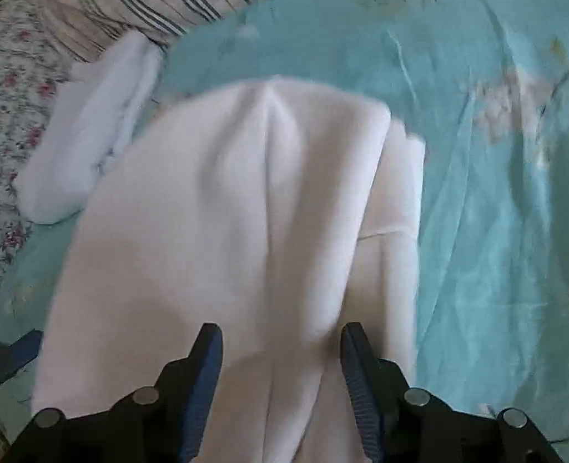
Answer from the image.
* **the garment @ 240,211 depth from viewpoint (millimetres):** 166
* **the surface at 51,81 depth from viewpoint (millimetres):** 593
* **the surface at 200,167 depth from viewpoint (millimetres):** 181
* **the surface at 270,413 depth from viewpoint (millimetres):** 123
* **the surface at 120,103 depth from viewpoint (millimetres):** 495
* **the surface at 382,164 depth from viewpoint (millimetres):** 150
